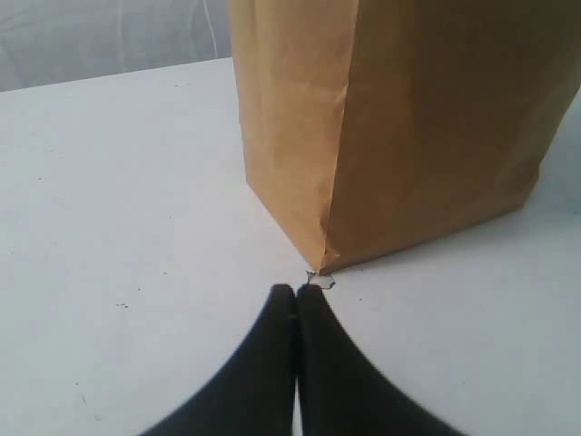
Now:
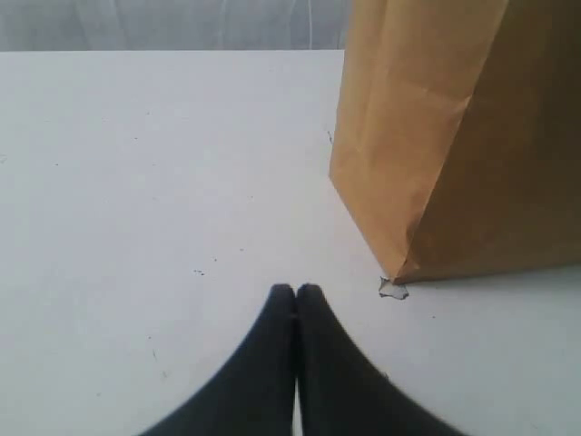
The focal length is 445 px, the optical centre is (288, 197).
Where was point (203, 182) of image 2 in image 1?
[119, 210]
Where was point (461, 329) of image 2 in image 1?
[387, 305]
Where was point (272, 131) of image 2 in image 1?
[186, 146]
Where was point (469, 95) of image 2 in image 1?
[346, 84]
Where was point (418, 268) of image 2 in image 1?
[338, 255]
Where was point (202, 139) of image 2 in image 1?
[113, 166]
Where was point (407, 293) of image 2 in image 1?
[333, 282]
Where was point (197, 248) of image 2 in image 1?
[118, 280]
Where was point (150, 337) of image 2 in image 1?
[76, 383]
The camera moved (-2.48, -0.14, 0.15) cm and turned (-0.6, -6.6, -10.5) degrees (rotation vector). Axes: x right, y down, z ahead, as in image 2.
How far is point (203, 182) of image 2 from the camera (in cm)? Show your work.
In image 1: (119, 210)
Lens distortion: small
Corrected for the turn = (119, 210) rotated by (0.6, 6.6, 10.5) degrees = (176, 180)
Parallax in x = 176 - 203 = -27 px
Pixels from centre = 176 - 288 = -112 px
Depth = (focal length * move right - pixels from centre * move ahead) / parallax = (445 * (-2.48) - (-112) * 0.15) / (-27) = (-1103.6 - (-16.8)) / (-27) = -1086.8 / (-27) = 40.3 cm
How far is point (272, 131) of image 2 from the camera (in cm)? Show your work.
In image 1: (186, 146)
Lens distortion: small
Corrected for the turn = (186, 146) rotated by (0.6, 6.6, 10.5) degrees = (250, 129)
Parallax in x = 250 - 272 = -22 px
Pixels from centre = 250 - 288 = -38 px
Depth = (focal length * move right - pixels from centre * move ahead) / parallax = (445 * (-2.48) - (-38) * 0.15) / (-22) = (-1103.6 - (-5.7)) / (-22) = -1097.9 / (-22) = 49.9 cm
